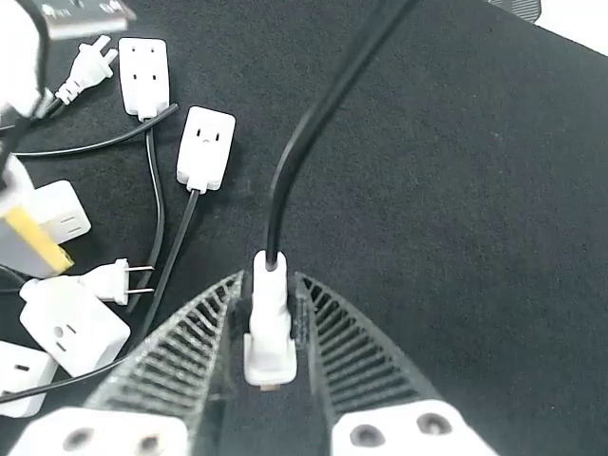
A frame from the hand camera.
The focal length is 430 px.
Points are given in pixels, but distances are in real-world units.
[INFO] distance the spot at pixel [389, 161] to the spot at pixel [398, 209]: 3.8 centimeters
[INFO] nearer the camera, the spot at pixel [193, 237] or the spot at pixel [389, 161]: the spot at pixel [193, 237]
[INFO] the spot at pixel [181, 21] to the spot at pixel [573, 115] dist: 33.3 centimeters
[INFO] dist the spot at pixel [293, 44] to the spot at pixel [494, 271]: 22.6 centimeters
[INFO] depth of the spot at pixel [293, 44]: 34.0 centimeters
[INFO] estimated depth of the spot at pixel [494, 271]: 29.7 centimeters
